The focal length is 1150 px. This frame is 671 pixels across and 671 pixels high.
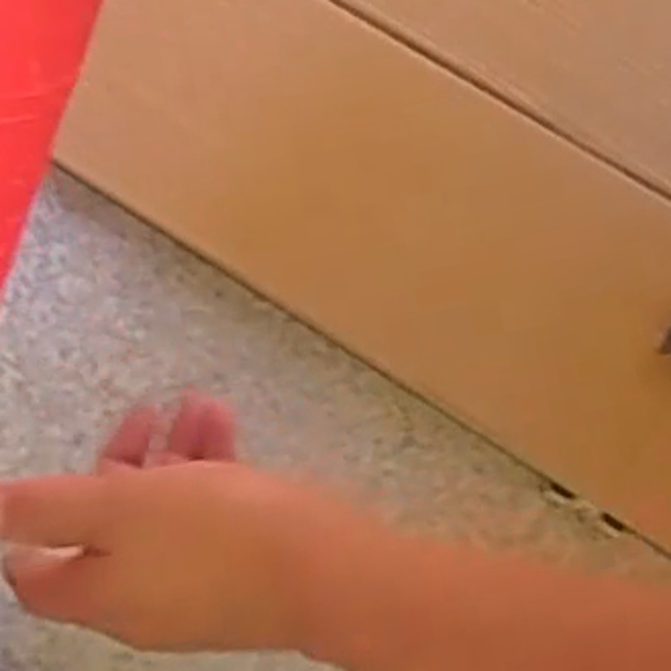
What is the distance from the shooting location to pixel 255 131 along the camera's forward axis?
583 mm

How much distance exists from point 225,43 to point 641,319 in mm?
252

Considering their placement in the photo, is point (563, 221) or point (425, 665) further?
point (563, 221)

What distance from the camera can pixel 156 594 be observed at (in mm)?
397

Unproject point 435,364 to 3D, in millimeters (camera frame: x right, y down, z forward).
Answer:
(49, 12, 563)

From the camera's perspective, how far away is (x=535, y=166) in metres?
0.58

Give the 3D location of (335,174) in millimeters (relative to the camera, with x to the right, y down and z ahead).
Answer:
(0, -84, 586)

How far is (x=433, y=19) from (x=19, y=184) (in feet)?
1.02

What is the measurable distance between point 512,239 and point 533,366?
65 millimetres

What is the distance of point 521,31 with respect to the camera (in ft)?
1.93

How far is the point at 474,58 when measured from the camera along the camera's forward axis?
1.935 ft

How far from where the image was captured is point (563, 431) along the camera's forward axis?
54.7 cm

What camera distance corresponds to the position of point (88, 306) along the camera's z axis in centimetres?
59.8

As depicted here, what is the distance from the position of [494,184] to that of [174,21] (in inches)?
7.27

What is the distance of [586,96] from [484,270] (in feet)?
0.35

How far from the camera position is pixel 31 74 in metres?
0.32

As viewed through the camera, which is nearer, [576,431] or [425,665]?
[425,665]

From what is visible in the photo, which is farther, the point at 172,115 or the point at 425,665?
the point at 172,115

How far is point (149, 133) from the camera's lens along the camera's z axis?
1.888ft

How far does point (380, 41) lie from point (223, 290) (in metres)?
0.15

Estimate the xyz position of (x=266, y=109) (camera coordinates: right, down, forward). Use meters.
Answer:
(-0.036, -0.118, 0.584)
